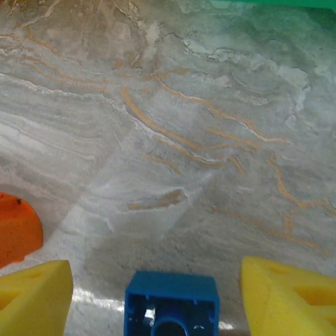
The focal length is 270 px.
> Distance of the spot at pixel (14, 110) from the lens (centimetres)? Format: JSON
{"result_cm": 12.0}
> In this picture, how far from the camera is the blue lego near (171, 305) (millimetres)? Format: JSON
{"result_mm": 95}
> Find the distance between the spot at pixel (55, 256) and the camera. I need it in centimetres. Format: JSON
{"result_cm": 11.7}
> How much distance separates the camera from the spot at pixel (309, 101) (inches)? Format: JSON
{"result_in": 4.4}
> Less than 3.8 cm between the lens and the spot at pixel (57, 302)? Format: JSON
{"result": false}
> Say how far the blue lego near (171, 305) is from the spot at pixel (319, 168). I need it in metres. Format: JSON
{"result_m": 0.076}
